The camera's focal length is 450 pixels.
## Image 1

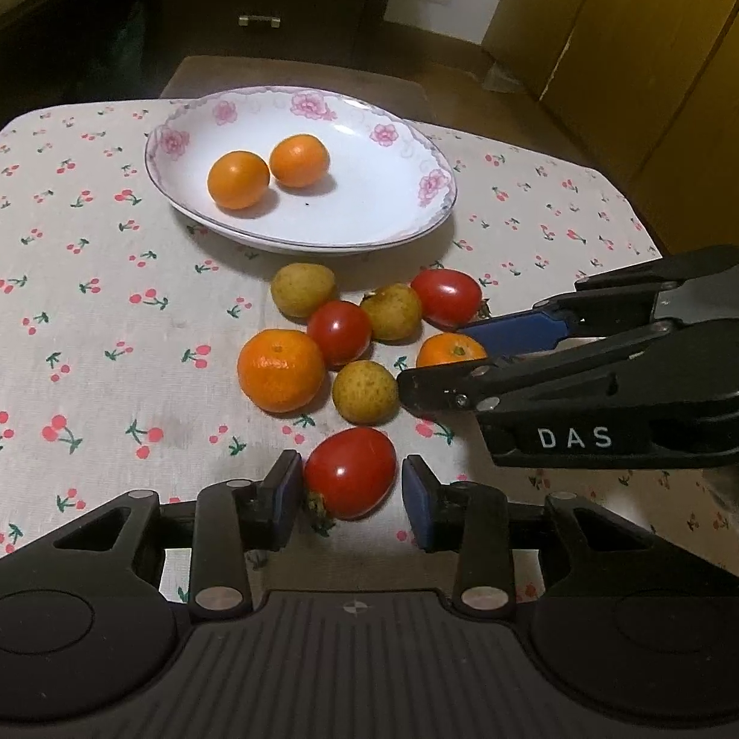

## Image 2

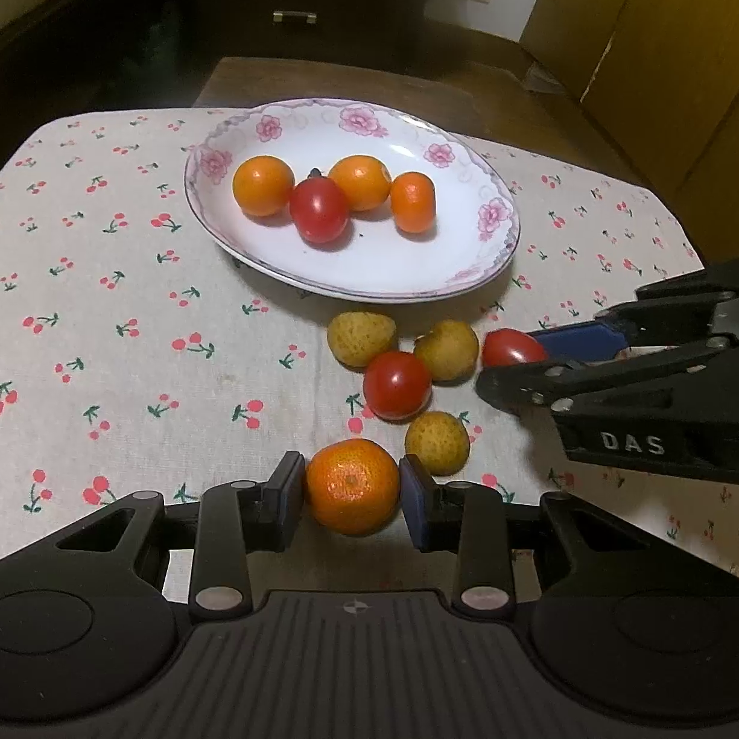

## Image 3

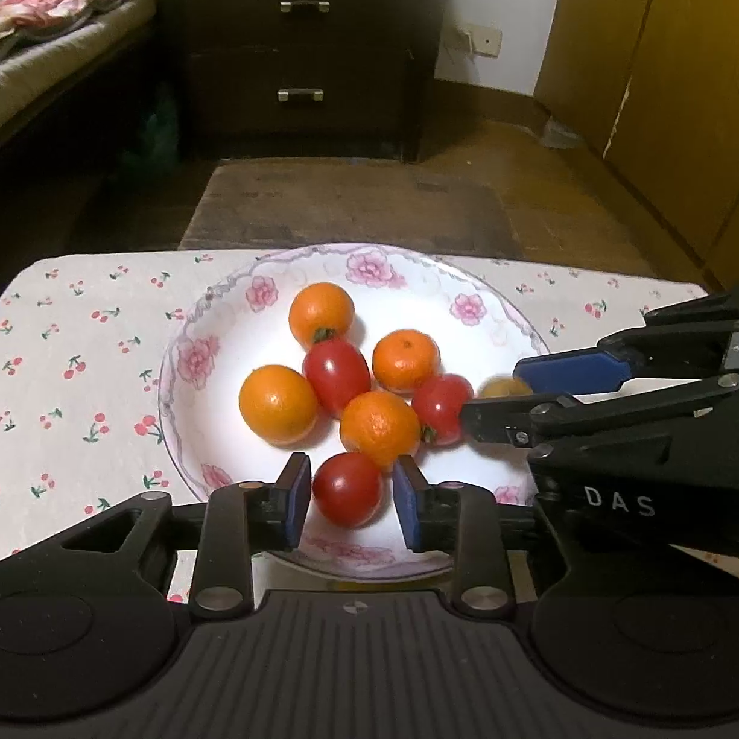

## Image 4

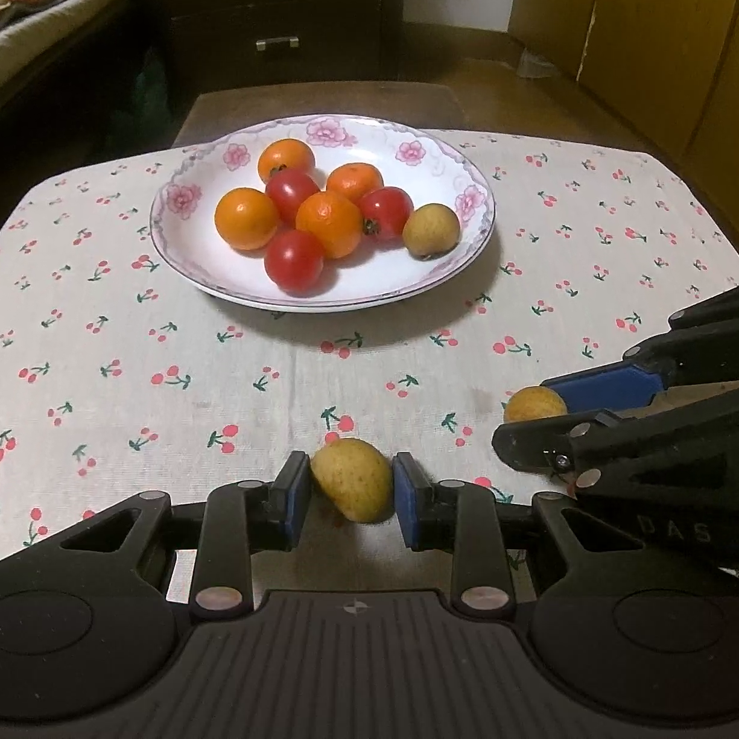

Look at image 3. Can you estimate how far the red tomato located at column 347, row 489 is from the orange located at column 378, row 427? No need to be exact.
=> 3cm
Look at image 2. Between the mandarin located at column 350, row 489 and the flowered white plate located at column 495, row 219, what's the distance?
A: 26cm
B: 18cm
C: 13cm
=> B
